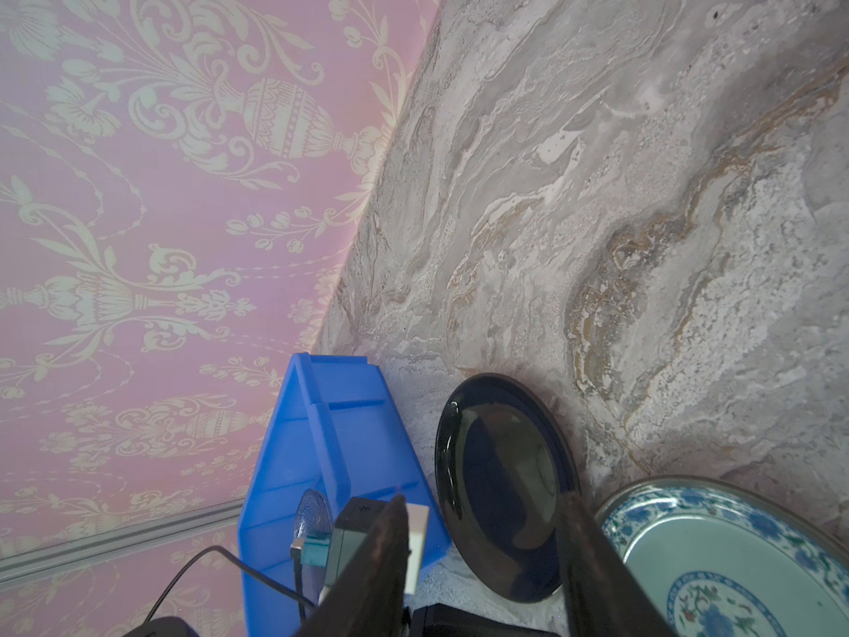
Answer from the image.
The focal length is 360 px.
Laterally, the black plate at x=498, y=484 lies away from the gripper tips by fourteen millimetres to the right.
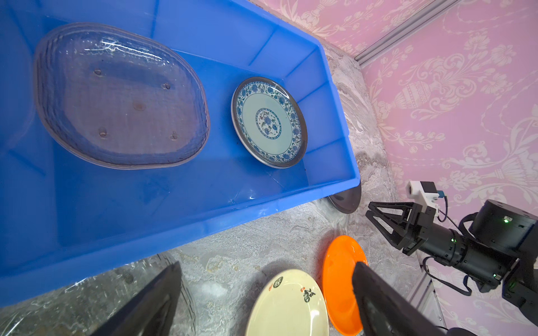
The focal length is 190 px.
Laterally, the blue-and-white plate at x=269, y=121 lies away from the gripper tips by four millimetres to the right.
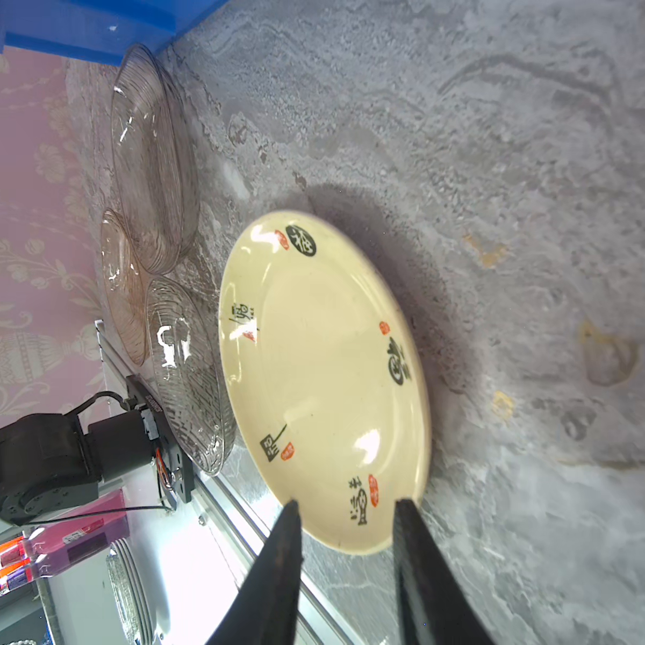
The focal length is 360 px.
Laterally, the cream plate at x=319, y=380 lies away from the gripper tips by fourteen millimetres to the left.
